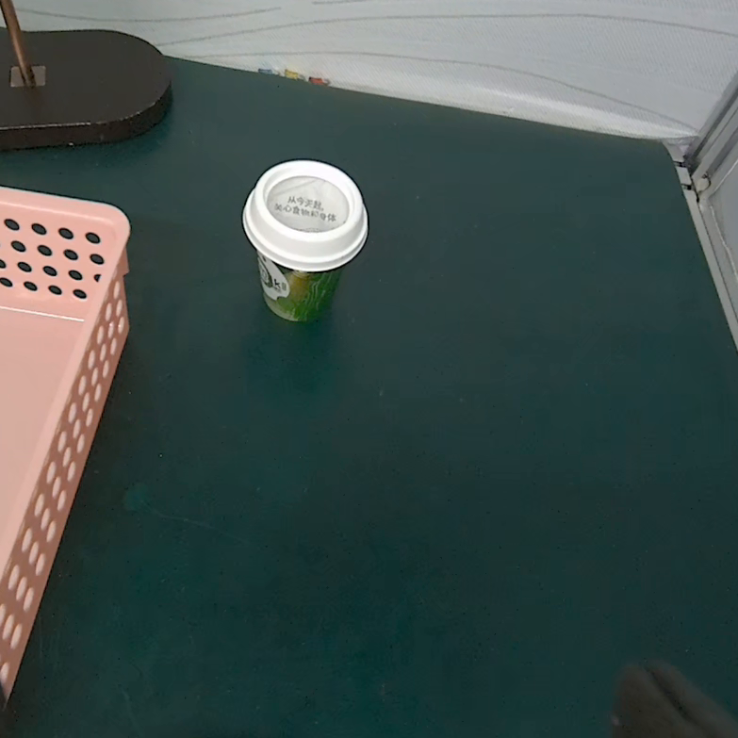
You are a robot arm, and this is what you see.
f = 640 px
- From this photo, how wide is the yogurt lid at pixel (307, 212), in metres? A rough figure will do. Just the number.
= 0.07
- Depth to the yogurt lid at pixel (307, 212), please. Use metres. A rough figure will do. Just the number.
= 0.37
